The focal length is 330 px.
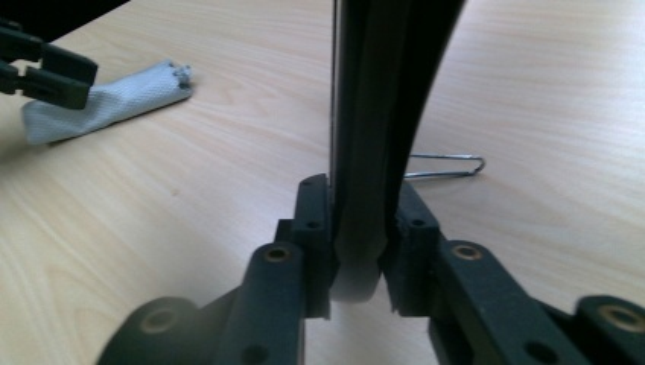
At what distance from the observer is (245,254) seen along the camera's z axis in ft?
0.583

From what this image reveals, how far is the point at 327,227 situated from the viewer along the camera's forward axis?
0.078 meters

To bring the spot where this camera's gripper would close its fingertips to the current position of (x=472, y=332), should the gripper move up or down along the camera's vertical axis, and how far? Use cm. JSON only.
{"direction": "down", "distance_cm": 1.8}

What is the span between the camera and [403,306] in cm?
7.9

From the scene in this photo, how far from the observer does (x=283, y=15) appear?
0.367 metres

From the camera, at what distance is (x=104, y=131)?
0.927ft

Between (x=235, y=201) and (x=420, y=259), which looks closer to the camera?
(x=420, y=259)

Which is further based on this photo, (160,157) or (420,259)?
(160,157)

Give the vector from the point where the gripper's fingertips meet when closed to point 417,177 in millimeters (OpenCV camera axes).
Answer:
(46, -9, 78)

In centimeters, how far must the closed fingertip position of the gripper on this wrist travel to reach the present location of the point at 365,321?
6.4

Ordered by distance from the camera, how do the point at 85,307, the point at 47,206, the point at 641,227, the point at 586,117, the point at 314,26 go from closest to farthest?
the point at 641,227, the point at 85,307, the point at 586,117, the point at 47,206, the point at 314,26

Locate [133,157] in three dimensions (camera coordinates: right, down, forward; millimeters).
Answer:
(-144, -19, 251)

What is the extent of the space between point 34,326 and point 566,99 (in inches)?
13.19

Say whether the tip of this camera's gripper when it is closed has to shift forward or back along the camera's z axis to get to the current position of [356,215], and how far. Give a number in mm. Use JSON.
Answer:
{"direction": "back", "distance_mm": 42}

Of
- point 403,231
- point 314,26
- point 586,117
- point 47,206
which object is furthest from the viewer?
point 314,26

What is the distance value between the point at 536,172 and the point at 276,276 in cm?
17.2

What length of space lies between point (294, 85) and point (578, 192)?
0.205 metres

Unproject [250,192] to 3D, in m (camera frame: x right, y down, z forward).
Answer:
(-0.045, 0.006, 0.206)

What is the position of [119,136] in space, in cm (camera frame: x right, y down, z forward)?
(-16.9, -3.8, 27.4)

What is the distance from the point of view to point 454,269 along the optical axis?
0.065m

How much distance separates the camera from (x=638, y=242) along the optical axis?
5.74 inches

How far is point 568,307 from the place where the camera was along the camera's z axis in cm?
13.2

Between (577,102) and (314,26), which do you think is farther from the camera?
(314,26)

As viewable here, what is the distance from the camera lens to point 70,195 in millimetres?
236

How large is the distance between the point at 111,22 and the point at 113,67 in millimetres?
152

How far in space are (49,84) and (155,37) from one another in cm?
17.8

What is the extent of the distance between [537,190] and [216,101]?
24.1 cm
